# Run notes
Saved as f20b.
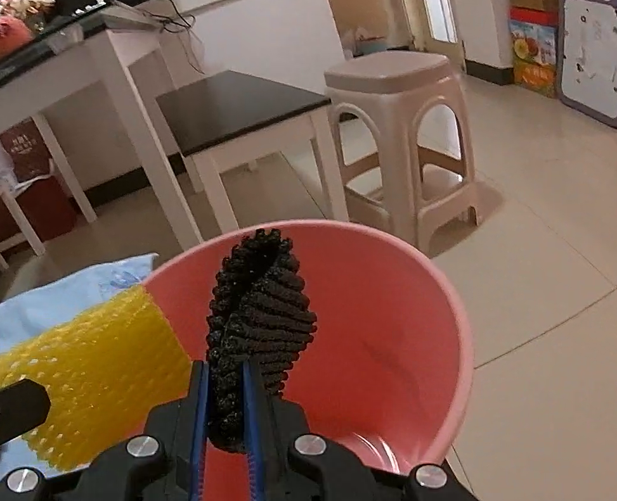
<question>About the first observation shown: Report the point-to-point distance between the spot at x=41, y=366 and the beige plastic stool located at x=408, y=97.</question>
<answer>0.849m or so.</answer>
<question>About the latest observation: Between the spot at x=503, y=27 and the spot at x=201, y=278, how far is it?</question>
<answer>2.437m</answer>
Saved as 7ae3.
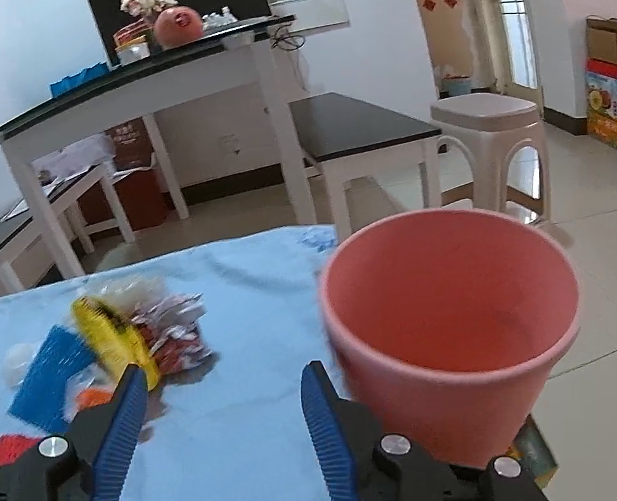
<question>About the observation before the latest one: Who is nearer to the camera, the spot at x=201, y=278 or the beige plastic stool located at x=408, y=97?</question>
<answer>The spot at x=201, y=278 is closer.</answer>
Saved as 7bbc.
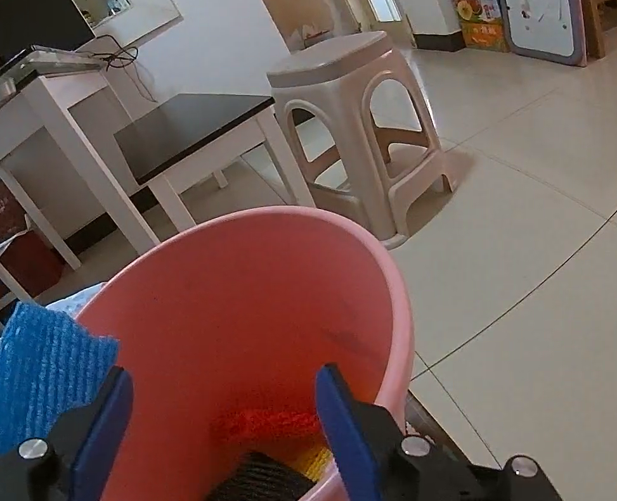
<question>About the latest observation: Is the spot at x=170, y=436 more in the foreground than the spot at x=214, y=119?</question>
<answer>yes</answer>
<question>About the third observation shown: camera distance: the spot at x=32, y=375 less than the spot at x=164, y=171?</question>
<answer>yes</answer>
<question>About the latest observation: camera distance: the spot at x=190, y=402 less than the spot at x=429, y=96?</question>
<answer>yes</answer>
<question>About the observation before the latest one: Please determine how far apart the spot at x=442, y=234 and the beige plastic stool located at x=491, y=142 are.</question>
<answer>About 0.636m.</answer>
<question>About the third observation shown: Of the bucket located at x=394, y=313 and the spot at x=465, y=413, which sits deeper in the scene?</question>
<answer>The spot at x=465, y=413 sits farther back.</answer>
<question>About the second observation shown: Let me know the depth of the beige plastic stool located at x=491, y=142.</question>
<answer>Close to 0.873m.</answer>
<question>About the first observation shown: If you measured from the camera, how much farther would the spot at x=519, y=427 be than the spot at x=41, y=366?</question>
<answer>It's 0.486m deeper.</answer>
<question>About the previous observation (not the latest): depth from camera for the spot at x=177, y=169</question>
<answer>It's 1.939m away.</answer>
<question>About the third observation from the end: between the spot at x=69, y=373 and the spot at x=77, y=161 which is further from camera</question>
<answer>The spot at x=77, y=161 is more distant.</answer>
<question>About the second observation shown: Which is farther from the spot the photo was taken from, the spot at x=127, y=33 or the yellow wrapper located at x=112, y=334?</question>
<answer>The spot at x=127, y=33.</answer>
